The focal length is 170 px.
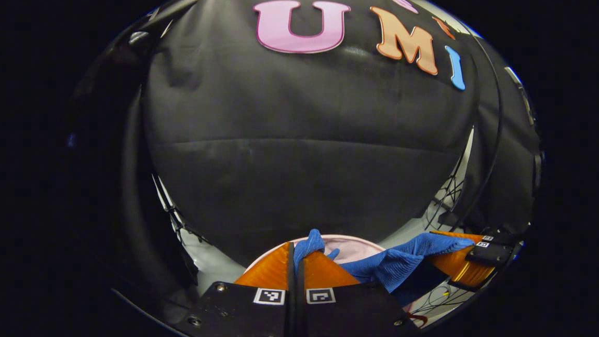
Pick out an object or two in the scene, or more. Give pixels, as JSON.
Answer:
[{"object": "blue garment", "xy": [396, 263]}]

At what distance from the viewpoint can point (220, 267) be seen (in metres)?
0.75

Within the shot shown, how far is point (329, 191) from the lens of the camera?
55.4cm

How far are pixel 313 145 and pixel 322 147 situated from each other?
0.094 feet

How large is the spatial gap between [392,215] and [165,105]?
1.00 meters

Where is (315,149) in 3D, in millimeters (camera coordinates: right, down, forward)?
(47, -61, 475)

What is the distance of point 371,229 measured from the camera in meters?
0.70

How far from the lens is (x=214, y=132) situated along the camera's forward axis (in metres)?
0.41

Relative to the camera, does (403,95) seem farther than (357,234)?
No

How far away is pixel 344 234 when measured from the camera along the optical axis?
69.8 centimetres

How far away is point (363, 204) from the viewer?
1.979ft

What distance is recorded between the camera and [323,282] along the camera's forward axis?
0.262ft

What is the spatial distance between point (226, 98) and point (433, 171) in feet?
2.73

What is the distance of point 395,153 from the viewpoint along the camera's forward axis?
0.50m

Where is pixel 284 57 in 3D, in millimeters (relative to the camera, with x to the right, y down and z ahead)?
(-39, -341, 355)

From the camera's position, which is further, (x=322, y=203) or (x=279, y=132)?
(x=322, y=203)

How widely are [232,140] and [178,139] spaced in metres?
0.17

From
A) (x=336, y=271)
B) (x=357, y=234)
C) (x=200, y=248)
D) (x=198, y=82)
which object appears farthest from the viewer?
(x=200, y=248)
